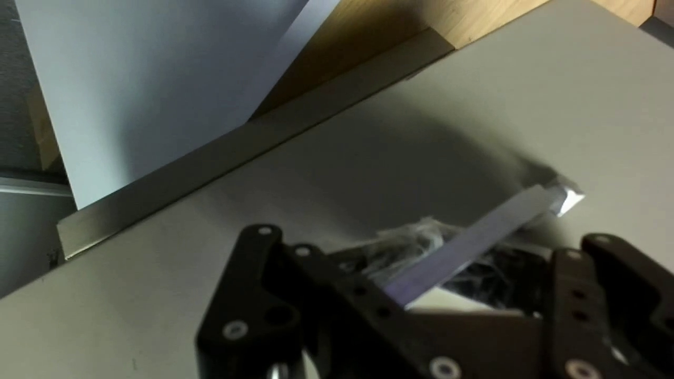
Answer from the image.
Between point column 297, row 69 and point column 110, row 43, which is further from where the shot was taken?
point column 110, row 43
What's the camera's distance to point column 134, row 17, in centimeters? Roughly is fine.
around 41 cm
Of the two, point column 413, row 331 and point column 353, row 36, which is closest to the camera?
point column 413, row 331
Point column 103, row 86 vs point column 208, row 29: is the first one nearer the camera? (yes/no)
no
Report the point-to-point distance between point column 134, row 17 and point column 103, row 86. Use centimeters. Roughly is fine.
around 8 cm
